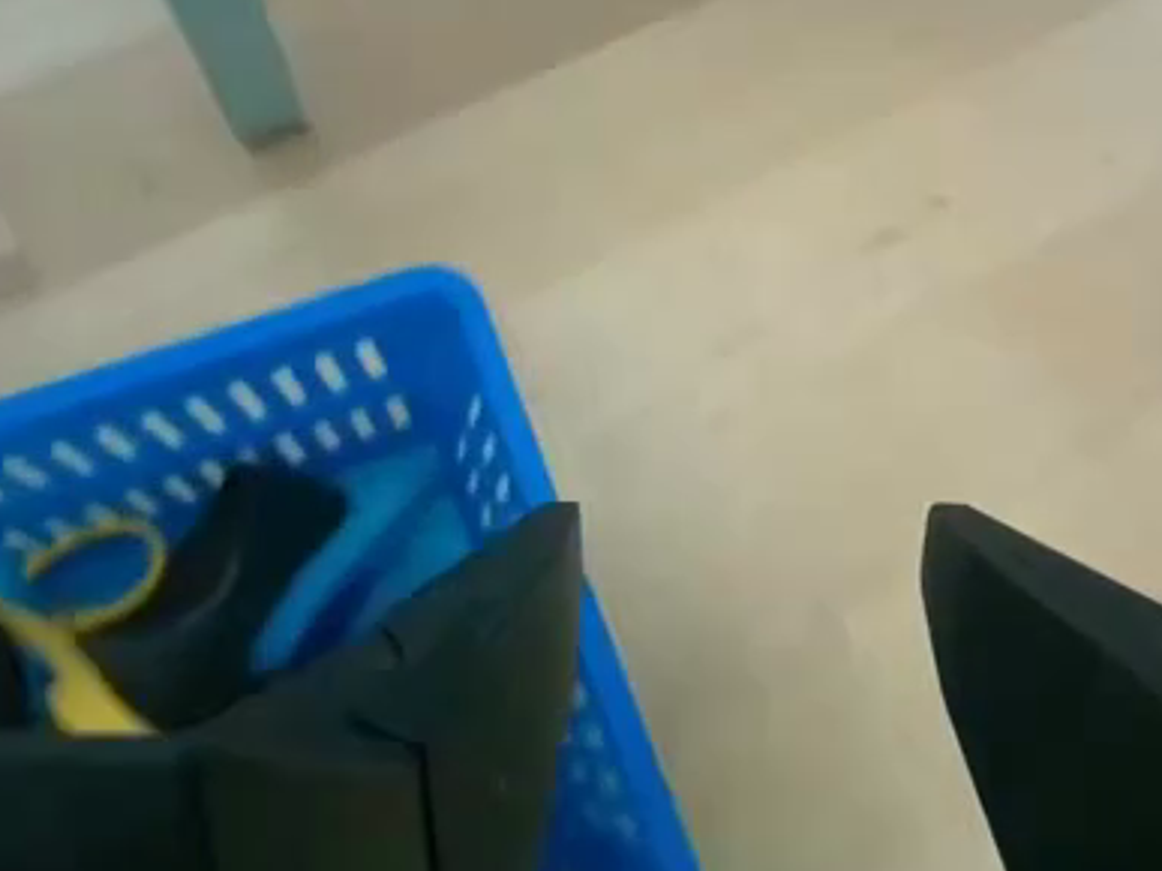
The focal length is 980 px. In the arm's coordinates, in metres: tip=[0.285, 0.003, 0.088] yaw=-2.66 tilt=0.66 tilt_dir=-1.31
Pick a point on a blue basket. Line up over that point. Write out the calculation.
Blue basket: pixel (142, 479)
Spot straight below the gripper: (630, 605)
Error right in the picture ≈ -0.090 m
Error up in the picture ≈ 0.019 m
Picture right, in the arm's axes = (cos(yaw), sin(yaw)) = (cos(-2.66), sin(-2.66)) = (-0.886, -0.463)
Picture up, in the arm's axes = (-sin(yaw), cos(yaw)) = (0.463, -0.886)
Move = error right · picture right + error up · picture up = -0.090 · (-0.886, -0.463) + 0.019 · (0.463, -0.886) = (0.089, 0.025) m
New position = tip + move = (0.285, 0.003) + (0.089, 0.025) = (0.374, 0.028) m
Length of the move = √(0.089² + 0.025²) = 0.092 m
Lined up before moving (within 0.02 m)? 0.092 ≥ 0.02, so no
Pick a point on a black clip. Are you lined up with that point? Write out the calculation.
Black clip: pixel (232, 566)
Spot straight below the gripper: (630, 605)
Error right in the picture ≈ -0.072 m
Error up in the picture ≈ 0.003 m
Picture right, in the arm's axes = (cos(yaw), sin(yaw)) = (cos(-2.66), sin(-2.66)) = (-0.886, -0.463)
Picture up, in the arm's axes = (-sin(yaw), cos(yaw)) = (0.463, -0.886)
Move = error right · picture right + error up · picture up = -0.072 · (-0.886, -0.463) + 0.003 · (0.463, -0.886) = (0.065, 0.031) m
New position = tip + move = (0.285, 0.003) + (0.065, 0.031) = (0.350, 0.034) m
Length of the move = √(0.065² + 0.031²) = 0.072 m
Lined up (within 0.02 m)? 0.072 ≥ 0.02, so no
